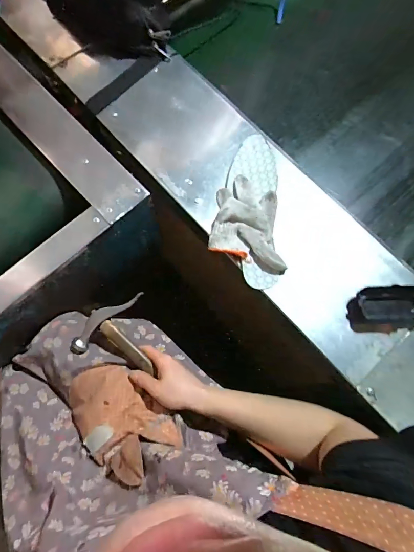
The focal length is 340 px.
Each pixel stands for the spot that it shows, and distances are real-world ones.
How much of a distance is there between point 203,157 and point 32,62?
1.206ft

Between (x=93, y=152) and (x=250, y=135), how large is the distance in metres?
0.267

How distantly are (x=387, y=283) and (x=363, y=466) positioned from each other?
0.862ft

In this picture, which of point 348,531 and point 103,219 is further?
point 103,219

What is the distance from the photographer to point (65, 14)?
2.342ft

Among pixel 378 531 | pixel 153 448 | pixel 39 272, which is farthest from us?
pixel 39 272

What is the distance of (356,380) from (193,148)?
0.458 metres

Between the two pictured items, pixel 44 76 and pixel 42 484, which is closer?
pixel 42 484

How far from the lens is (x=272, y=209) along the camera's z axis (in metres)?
0.564

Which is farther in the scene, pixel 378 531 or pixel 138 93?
pixel 138 93

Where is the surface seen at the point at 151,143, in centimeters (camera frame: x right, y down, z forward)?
(-9.8, -23.2, 59.6)

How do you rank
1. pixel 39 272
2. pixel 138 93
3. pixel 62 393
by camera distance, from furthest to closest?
1. pixel 138 93
2. pixel 62 393
3. pixel 39 272

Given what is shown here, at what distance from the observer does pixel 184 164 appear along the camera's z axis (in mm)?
588

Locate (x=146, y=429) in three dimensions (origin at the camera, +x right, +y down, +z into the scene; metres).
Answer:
(-0.092, 0.230, 0.495)

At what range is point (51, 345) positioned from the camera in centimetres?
56.0

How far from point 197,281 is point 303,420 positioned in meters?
0.289

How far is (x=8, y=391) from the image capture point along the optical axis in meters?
0.579

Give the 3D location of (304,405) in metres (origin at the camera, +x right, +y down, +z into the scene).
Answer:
(0.135, 0.182, 0.466)

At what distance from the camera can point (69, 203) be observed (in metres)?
0.562

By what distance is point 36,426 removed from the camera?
0.535 meters

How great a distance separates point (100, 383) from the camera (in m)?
0.529

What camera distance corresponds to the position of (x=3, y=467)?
1.764ft

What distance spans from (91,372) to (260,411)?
0.275m
